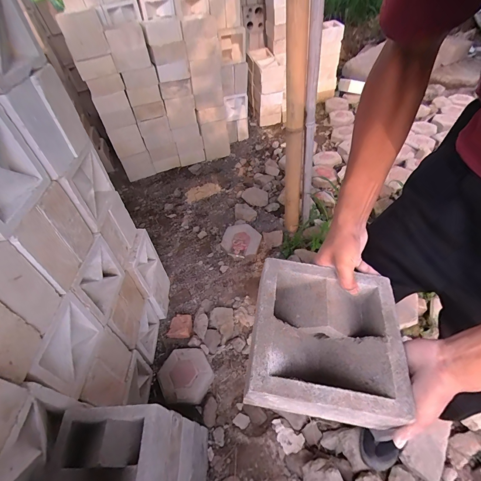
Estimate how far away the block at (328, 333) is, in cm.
40.9
